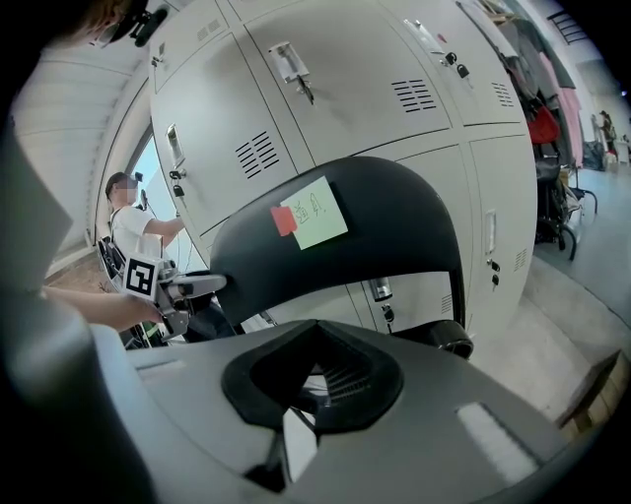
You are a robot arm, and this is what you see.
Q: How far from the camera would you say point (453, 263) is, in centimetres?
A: 16.8 cm.
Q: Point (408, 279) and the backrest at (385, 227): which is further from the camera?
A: Point (408, 279).
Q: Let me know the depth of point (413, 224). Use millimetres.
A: 170 mm.
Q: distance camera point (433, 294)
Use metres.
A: 0.283 m.
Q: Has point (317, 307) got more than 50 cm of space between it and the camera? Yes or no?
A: No.
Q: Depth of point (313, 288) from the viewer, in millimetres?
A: 224 mm.
